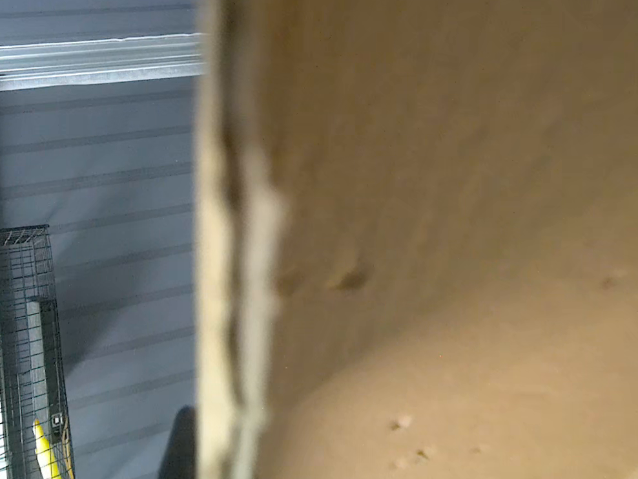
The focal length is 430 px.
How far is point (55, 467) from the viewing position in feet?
1.36

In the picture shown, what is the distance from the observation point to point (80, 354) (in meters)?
0.56

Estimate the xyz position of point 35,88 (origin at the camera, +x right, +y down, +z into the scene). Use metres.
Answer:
(-0.410, -0.205, 0.539)

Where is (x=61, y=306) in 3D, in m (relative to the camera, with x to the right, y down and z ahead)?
(-0.353, 0.089, 0.548)

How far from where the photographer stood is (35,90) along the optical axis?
1.771 ft

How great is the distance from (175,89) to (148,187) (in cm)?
15.7

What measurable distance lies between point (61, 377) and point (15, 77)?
15.62 inches

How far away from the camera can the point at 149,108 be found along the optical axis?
61.9 cm

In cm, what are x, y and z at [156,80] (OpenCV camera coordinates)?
(-25.4, -23.4, 62.7)

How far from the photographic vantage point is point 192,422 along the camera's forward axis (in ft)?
0.29

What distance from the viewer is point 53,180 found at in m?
0.55

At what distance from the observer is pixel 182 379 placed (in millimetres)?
624

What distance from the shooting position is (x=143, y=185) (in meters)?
0.61

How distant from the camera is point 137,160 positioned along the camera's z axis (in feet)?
1.99
